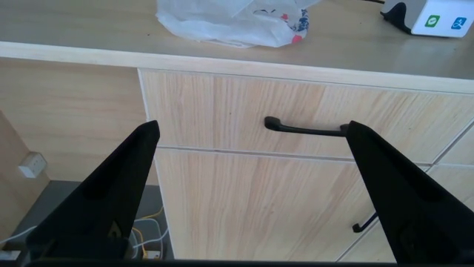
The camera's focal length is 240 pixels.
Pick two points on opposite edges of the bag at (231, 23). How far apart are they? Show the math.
Physical size ≈ 18.8 cm
Opposite edges: (162, 23), (308, 23)
Apparent size = 308 - 162 = 146 px
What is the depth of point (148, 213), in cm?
113.1
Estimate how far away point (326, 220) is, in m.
0.511
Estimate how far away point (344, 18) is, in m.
0.435
